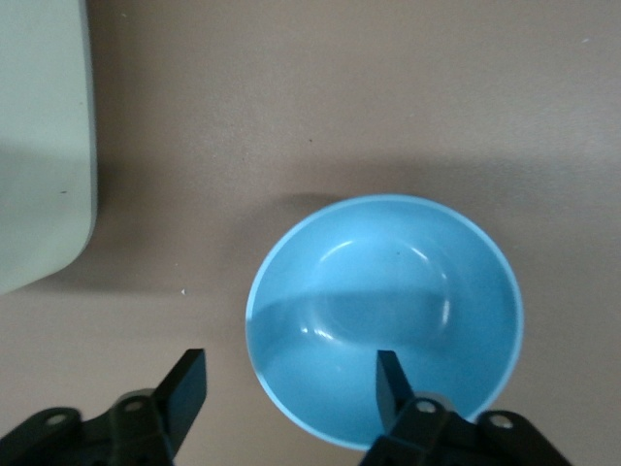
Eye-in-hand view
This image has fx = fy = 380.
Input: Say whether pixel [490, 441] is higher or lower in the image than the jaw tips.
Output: lower
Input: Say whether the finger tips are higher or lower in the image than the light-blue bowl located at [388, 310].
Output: lower
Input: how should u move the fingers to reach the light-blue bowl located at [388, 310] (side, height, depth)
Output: right 5.5 cm, up 1.3 cm and forward 6.2 cm
